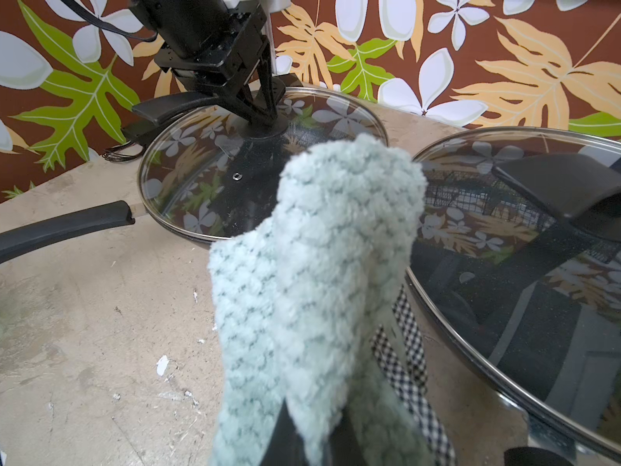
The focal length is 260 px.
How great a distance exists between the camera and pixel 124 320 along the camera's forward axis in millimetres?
293

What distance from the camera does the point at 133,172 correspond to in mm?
474

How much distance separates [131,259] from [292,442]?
371 mm

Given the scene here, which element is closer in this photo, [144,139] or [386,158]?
[386,158]

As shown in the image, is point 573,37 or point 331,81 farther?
point 331,81

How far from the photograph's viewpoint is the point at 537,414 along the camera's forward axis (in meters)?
0.147

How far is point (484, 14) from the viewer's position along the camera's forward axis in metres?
0.422

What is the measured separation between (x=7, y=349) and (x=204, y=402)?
23.7 cm

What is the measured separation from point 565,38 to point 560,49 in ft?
0.041

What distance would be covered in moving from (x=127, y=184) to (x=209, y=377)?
36.5cm

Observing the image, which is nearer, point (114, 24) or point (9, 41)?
point (9, 41)

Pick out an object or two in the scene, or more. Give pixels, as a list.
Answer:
- cloth (313,261)
- small steam vent (237,175)

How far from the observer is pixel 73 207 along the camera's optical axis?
1.390 feet

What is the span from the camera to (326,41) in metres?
0.630

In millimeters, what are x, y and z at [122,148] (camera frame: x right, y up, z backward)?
(-381, 160, -525)

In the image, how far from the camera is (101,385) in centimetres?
25.3

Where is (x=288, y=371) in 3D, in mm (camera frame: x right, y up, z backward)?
(-6, -33, -67)

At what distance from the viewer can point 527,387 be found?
0.154 m
